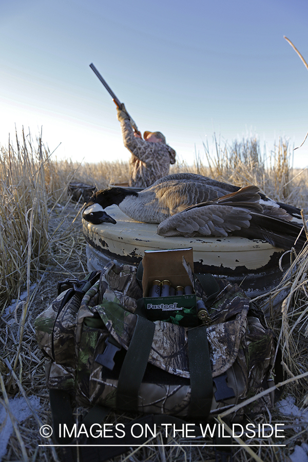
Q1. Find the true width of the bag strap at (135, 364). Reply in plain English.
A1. The real-world width of the bag strap at (135, 364) is close to 1.5 inches.

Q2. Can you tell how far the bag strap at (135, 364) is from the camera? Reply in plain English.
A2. The distance from the camera to the bag strap at (135, 364) comes out to 18.9 inches.

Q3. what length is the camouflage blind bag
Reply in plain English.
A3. In the real world, the longest dimension of the camouflage blind bag is about 17.2 inches.

